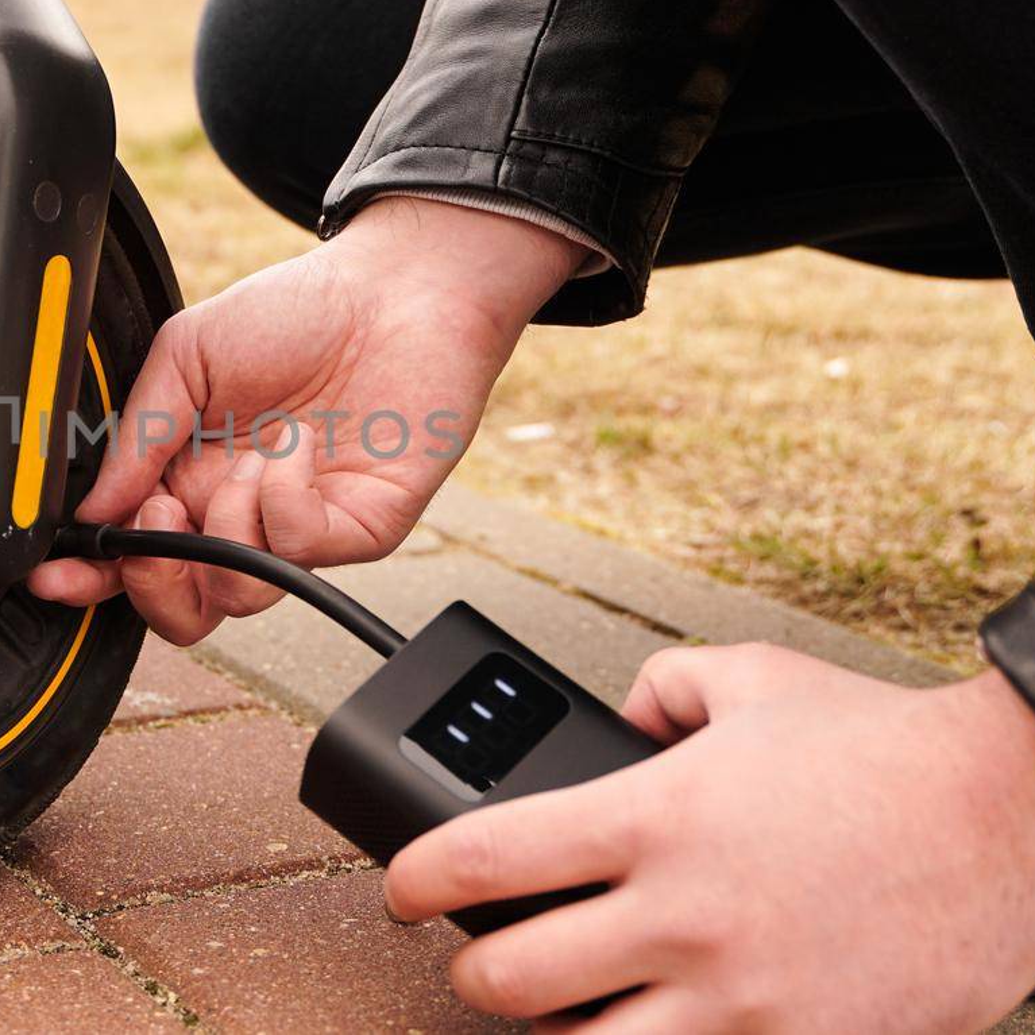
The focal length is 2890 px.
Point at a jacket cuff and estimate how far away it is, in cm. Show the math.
Pixel: (545, 186)
Opposite edges: (347, 169), (657, 238)
Size in pixels = √((657 − 347)² + (238 − 169)²) = 318 px
Physical size ≈ 11.3 cm
Distance from the camera = focal length × physical size ÷ size in pixels = 2890 × 11.3 ÷ 318 = 102.7 cm
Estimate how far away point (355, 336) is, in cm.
102.7
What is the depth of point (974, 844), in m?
0.78
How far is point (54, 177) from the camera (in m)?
0.91
